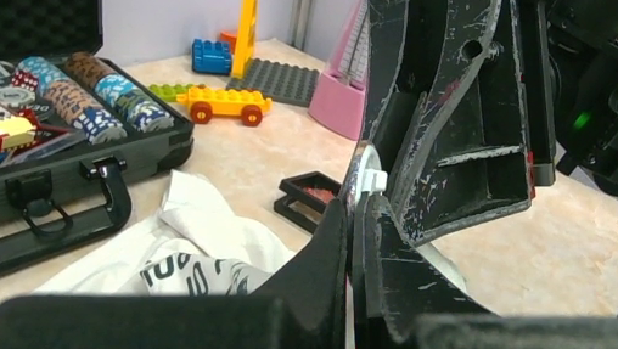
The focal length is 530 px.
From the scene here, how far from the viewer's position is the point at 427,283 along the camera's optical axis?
0.286 ft

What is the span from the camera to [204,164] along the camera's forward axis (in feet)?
1.99

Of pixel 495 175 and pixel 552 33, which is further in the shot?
pixel 552 33

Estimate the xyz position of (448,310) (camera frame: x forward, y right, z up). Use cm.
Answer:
(8.0, 2.2, -2.1)

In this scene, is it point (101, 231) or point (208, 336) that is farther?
point (101, 231)

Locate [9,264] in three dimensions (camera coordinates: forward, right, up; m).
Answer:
(0.427, -0.227, -0.068)

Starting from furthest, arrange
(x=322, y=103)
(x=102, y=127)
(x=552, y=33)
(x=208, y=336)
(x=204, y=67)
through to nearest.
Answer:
(x=204, y=67) → (x=322, y=103) → (x=102, y=127) → (x=552, y=33) → (x=208, y=336)

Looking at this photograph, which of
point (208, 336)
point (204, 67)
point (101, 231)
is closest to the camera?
point (208, 336)

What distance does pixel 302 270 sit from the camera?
0.311ft

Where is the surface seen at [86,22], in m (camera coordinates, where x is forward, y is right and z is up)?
(0.646, -0.265, 0.183)

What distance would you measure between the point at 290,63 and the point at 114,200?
49.3 cm

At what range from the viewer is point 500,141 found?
20.0 centimetres

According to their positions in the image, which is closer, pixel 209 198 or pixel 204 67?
pixel 209 198

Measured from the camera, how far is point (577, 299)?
0.51m

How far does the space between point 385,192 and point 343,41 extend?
22.72 inches

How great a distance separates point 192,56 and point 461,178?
0.71 metres

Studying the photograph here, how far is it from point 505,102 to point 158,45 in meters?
0.72

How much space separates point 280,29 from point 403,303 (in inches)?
38.54

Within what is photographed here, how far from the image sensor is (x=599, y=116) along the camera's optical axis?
0.909 feet

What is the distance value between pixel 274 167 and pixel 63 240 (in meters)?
0.24

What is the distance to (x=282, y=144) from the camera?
0.68 meters

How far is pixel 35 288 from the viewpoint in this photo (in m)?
0.43

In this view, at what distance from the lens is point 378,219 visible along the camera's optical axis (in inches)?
4.95
